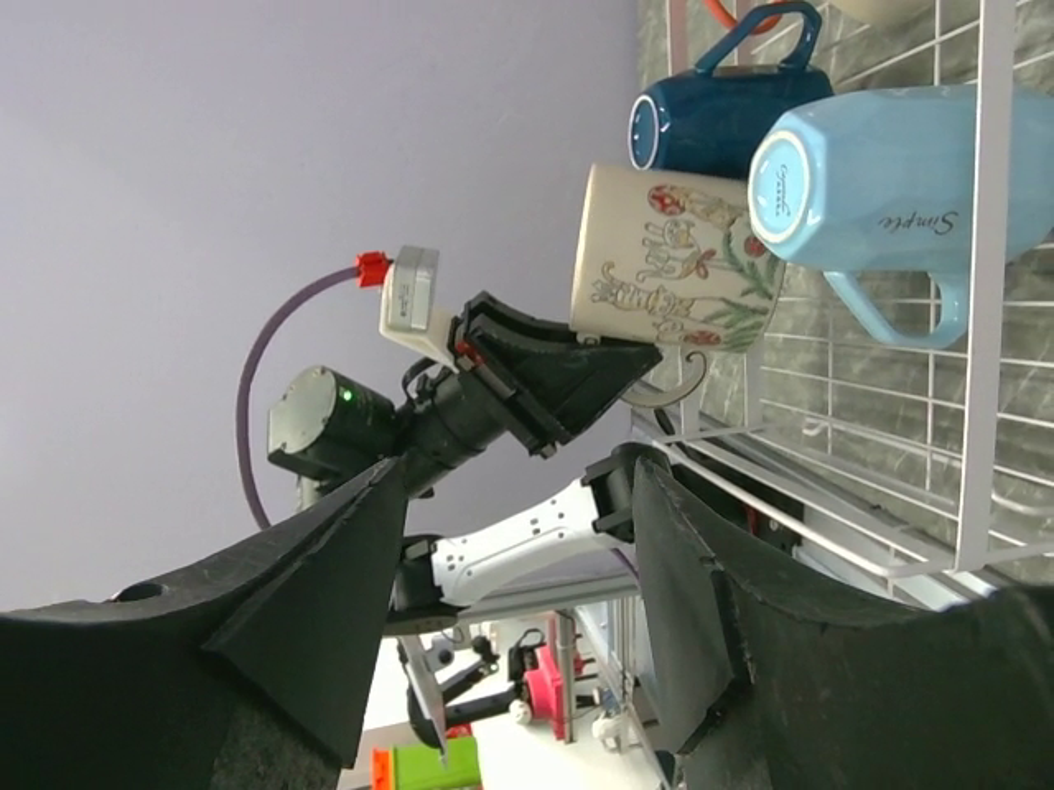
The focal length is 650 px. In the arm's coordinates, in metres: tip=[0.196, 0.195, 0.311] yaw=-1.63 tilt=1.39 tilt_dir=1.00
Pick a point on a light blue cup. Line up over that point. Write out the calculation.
Light blue cup: pixel (862, 176)
Where the gripper would land: right of the picture
Offset right in the picture ≈ -0.102 m
Offset up in the picture ≈ 0.057 m
Picture right, in the arm's axes = (cos(yaw), sin(yaw)) = (cos(-1.63), sin(-1.63)) = (-0.059, -0.998)
Picture up, in the arm's axes = (-sin(yaw), cos(yaw)) = (0.998, -0.059)
Move = offset right * picture right + offset up * picture up = -0.102 * (-0.059, -0.998) + 0.057 * (0.998, -0.059) = (0.063, 0.098) m
New position = tip + move = (0.196, 0.195) + (0.063, 0.098) = (0.259, 0.293) m
Length of the move = sqrt(0.063^2 + 0.098^2) = 0.117 m
Already lined up (within 0.02 m)? 0.117 >= 0.02, so no
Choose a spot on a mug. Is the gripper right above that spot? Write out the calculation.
Mug: pixel (676, 270)
Where the gripper would land: right of the picture
Offset right in the picture ≈ -0.203 m
Offset up in the picture ≈ 0.003 m
Picture right, in the arm's axes = (cos(yaw), sin(yaw)) = (cos(-1.63), sin(-1.63)) = (-0.059, -0.998)
Picture up, in the arm's axes = (-sin(yaw), cos(yaw)) = (0.998, -0.059)
Move = offset right * picture right + offset up * picture up = -0.203 * (-0.059, -0.998) + 0.003 * (0.998, -0.059) = (0.015, 0.202) m
New position = tip + move = (0.196, 0.195) + (0.015, 0.202) = (0.211, 0.397) m
Length of the move = sqrt(0.015^2 + 0.202^2) = 0.203 m
Lined up (within 0.02 m)? 0.203 >= 0.02, so no
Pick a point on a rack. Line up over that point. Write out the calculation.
Rack: pixel (916, 460)
Where the gripper would land: right of the picture
Offset right in the picture ≈ -0.190 m
Offset up in the picture ≈ -0.125 m
Picture right, in the arm's axes = (cos(yaw), sin(yaw)) = (cos(-1.63), sin(-1.63)) = (-0.059, -0.998)
Picture up, in the arm's axes = (-sin(yaw), cos(yaw)) = (0.998, -0.059)
Move = offset right * picture right + offset up * picture up = -0.190 * (-0.059, -0.998) + (-0.125) * (0.998, -0.059) = (-0.114, 0.197) m
New position = tip + move = (0.196, 0.195) + (-0.114, 0.197) = (0.082, 0.392) m
Length of the move = sqrt((-0.114)^2 + 0.197^2) = 0.228 m
Already lined up (within 0.02 m)? 0.228 >= 0.02, so no
